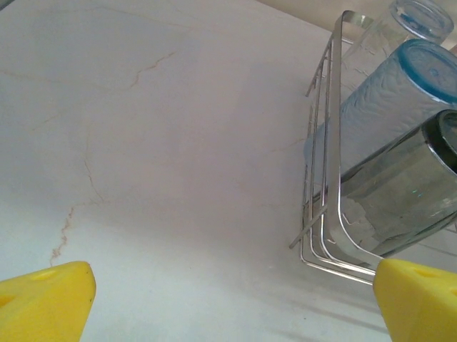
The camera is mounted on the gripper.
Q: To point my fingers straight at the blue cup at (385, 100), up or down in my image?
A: up
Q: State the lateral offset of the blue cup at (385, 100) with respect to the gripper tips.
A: 12.1 cm to the right
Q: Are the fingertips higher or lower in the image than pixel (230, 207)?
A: lower
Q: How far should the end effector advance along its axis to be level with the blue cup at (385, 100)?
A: 15.3 cm
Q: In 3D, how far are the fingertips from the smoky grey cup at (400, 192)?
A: 14.3 cm
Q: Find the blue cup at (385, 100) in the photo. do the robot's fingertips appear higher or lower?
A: lower
